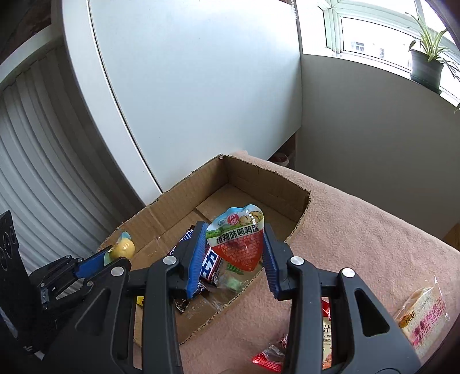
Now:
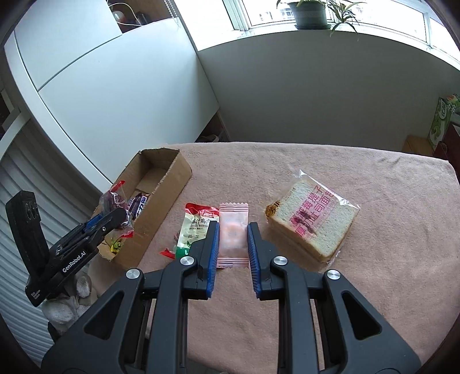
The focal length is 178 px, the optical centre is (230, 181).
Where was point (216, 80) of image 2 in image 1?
[310, 96]
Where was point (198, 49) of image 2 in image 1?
[304, 52]
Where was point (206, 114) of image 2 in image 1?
[288, 129]
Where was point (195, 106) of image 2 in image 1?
[283, 116]
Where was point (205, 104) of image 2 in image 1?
[291, 117]
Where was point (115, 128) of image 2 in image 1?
[190, 103]
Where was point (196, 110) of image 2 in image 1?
[283, 121]
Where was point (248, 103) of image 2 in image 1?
[336, 136]
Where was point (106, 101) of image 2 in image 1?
[191, 58]
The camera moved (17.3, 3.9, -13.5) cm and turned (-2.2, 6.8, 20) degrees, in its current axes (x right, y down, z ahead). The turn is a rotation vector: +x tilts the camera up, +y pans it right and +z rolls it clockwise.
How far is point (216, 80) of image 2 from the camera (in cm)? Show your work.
Same point in image 1: (310, 96)
Lens distortion: too large to triangulate
Depth: about 72.1 cm
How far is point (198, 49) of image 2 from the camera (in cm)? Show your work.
Same point in image 1: (304, 52)
Lens distortion: too large to triangulate
Depth: about 61.7 cm
